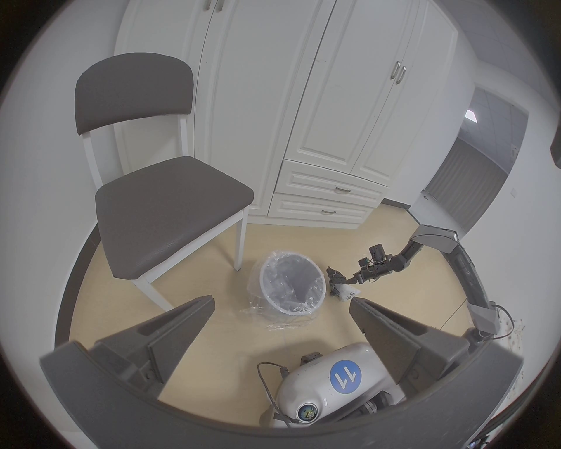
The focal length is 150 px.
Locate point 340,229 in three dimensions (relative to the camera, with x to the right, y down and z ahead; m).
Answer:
(0.483, 0.031, 1.165)

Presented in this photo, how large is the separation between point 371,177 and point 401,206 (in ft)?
5.97

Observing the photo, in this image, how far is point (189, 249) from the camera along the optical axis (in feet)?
1.04

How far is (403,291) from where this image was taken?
85.1 centimetres

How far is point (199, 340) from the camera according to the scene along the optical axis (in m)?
0.44

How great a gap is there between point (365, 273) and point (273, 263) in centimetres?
38.3

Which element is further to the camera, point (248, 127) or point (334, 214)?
point (334, 214)

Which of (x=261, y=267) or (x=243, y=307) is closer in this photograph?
(x=261, y=267)

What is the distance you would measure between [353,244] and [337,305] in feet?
1.75

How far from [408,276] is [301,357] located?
3.616ft

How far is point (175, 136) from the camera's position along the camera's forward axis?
48.8cm

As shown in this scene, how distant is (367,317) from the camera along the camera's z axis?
66 mm

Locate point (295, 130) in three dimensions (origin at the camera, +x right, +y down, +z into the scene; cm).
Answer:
(6.6, -40.5, 58.4)

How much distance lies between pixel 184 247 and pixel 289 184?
1.967 ft

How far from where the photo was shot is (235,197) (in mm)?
388

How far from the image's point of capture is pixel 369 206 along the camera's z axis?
100.2cm

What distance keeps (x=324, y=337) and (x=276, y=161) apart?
83.2 centimetres

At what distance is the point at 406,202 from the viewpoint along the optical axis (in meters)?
1.96

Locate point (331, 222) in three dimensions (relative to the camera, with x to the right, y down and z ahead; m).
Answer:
(0.378, -0.021, 1.078)

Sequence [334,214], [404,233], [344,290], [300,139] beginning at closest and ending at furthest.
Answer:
[300,139], [344,290], [334,214], [404,233]

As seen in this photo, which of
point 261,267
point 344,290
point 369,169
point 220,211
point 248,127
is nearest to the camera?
point 220,211

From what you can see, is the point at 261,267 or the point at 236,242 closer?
the point at 261,267

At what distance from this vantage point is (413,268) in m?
1.06
